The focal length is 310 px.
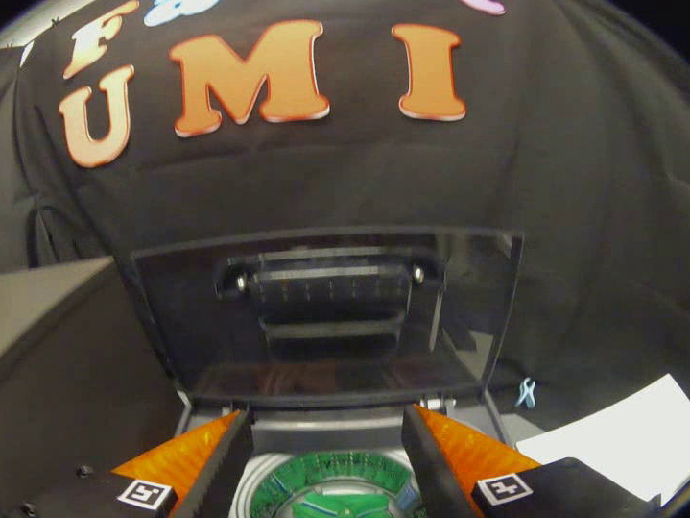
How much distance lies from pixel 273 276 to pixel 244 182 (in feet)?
1.721

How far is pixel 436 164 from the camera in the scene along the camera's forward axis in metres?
0.686

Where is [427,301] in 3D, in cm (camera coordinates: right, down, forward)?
(7.5, 4.2, 27.5)

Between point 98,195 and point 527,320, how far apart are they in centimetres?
138.3

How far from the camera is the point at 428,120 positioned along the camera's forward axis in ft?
2.111

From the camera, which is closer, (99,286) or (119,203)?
(99,286)

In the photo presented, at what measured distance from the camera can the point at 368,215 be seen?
2.426 ft

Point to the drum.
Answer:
(272,491)

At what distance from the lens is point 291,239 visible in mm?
265

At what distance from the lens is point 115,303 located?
0.842ft

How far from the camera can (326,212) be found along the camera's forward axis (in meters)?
0.737

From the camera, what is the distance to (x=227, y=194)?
0.723 m

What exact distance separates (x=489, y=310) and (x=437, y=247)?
0.304 ft

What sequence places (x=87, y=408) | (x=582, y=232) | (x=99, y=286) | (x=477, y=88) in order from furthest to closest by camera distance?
(x=582, y=232)
(x=477, y=88)
(x=99, y=286)
(x=87, y=408)

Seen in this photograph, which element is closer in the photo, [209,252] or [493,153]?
[209,252]

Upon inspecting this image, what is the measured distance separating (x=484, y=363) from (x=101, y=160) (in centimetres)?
104.8

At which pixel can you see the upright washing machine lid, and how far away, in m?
(324, 318), 0.285 m

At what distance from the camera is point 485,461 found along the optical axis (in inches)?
3.23

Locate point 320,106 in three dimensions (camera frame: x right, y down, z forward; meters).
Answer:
(-0.050, -0.398, 0.633)
